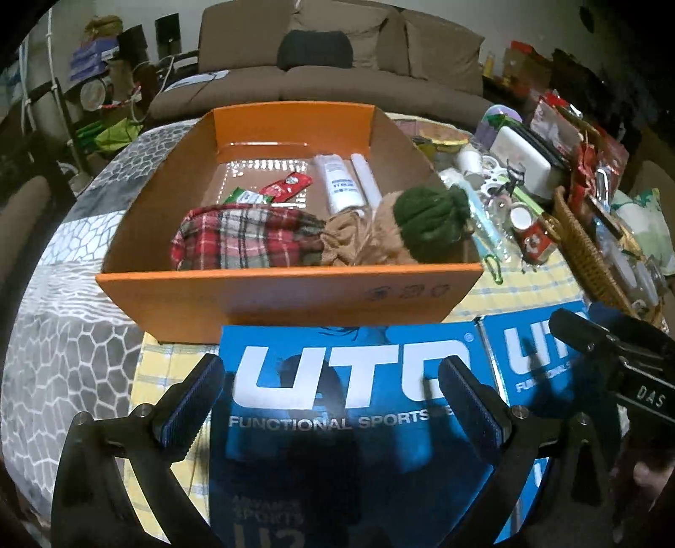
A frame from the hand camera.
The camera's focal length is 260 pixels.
What's the z-distance of the orange cardboard box seen at column 287, row 295 from the camera, in cm? Format: JSON
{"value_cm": 13.4}

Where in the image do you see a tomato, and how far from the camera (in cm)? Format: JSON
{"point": null, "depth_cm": null}

Find a plaid cloth. Give the pixel, then the depth in cm. Format: JSON
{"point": [241, 240], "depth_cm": 19.2}

Give a pixel on a red sachet, and its distance along the optical axis in cm. Format: JSON
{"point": [287, 188], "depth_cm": 30.1}

